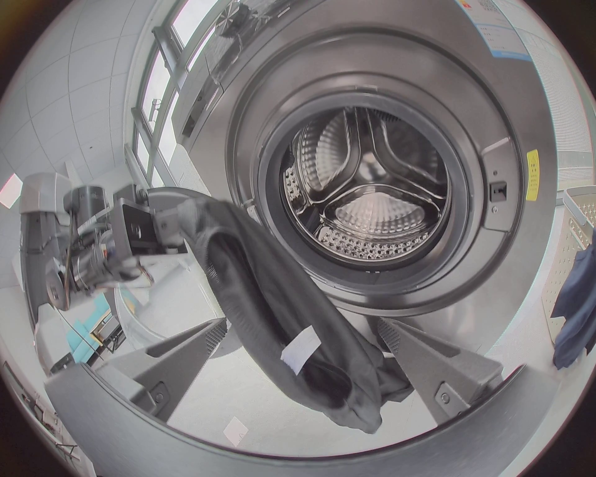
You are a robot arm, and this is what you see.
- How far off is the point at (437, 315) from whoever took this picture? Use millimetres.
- 225 mm
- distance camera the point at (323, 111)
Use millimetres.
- 154 mm
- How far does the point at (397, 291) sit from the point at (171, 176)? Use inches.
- 122.6 in
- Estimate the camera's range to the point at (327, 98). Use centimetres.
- 14.1 cm
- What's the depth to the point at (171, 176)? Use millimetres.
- 2105 mm
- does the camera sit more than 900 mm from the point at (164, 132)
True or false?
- true
